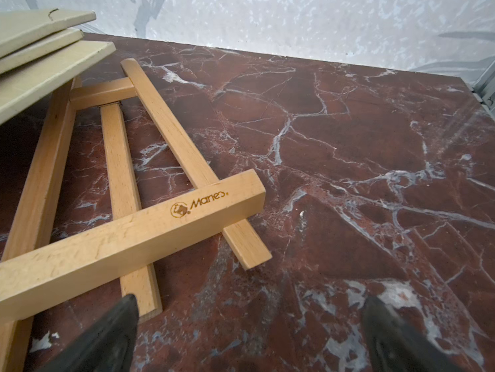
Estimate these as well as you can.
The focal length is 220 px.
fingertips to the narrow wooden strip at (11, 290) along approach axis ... 12 millimeters
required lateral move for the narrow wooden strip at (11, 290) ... left
